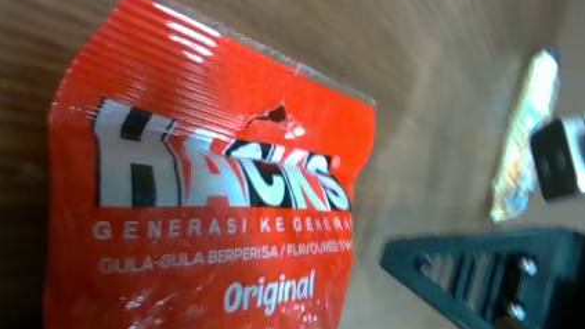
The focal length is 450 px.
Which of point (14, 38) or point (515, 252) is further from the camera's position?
point (515, 252)

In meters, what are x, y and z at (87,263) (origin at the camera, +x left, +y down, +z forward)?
(0.036, 0.018, 0.077)

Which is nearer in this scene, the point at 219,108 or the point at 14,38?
the point at 14,38

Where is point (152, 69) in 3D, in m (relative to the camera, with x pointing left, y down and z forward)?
(0.029, -0.020, 0.093)

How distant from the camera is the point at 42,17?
0.081m

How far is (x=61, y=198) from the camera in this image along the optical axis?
0.078 metres

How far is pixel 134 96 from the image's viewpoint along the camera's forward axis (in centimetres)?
9.1

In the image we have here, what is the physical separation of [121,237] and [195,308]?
0.076ft

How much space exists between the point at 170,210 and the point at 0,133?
0.112 feet

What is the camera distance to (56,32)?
8.3 cm

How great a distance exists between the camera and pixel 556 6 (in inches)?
24.23

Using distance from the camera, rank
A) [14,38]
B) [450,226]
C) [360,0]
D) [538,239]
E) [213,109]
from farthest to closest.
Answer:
[450,226]
[538,239]
[360,0]
[213,109]
[14,38]

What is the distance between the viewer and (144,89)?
9.3 centimetres

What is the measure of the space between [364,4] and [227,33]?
80 millimetres

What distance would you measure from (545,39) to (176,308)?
0.640 m

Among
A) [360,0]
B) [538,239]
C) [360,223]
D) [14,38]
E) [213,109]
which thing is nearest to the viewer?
[14,38]

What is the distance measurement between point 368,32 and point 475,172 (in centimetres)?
29.6

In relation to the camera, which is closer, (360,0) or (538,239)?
(360,0)

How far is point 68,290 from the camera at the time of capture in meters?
0.076

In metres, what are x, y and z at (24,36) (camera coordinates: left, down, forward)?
(0.048, -0.023, 0.079)

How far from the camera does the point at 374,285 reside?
10.98 inches

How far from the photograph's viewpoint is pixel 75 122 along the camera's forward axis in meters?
0.082
